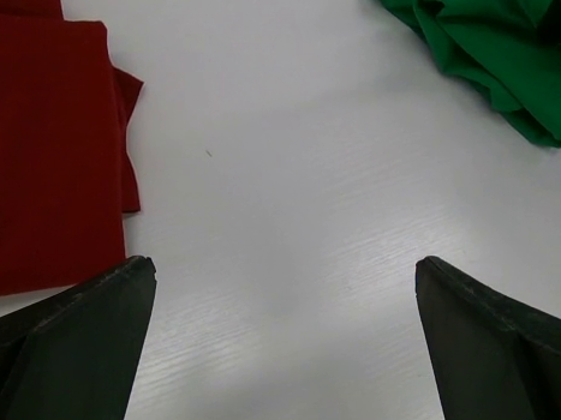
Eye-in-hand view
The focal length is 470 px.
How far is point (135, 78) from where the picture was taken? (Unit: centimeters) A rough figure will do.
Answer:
37
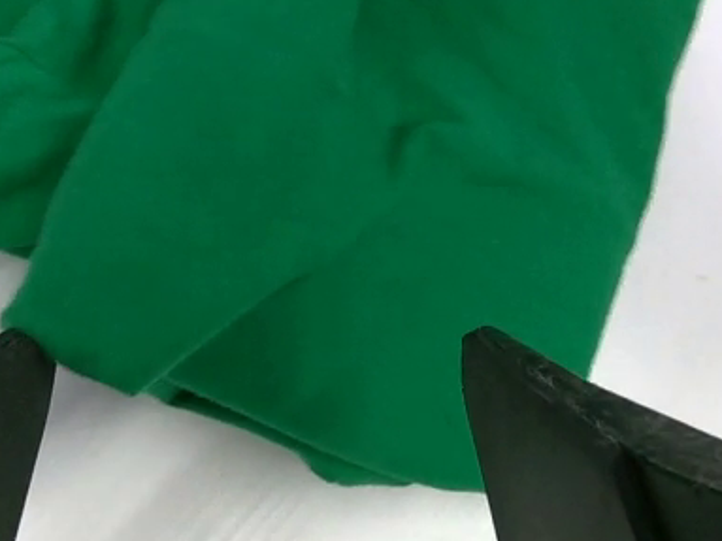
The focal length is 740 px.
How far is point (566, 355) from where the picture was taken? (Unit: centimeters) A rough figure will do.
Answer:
23
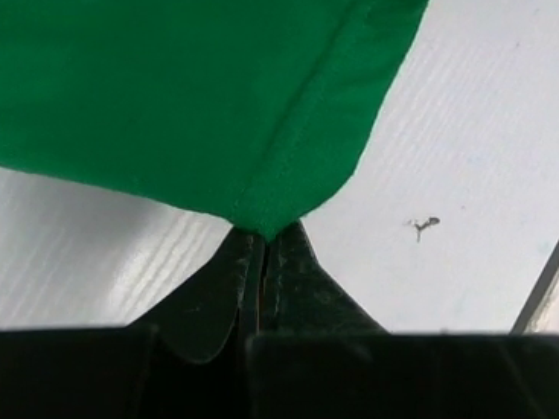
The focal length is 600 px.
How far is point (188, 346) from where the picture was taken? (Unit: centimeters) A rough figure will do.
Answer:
7
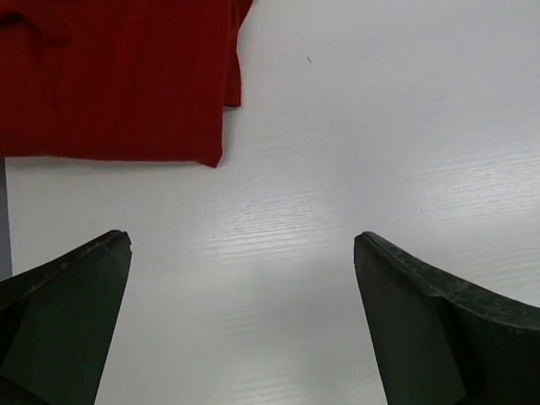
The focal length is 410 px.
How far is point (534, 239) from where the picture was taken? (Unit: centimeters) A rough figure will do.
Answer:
30
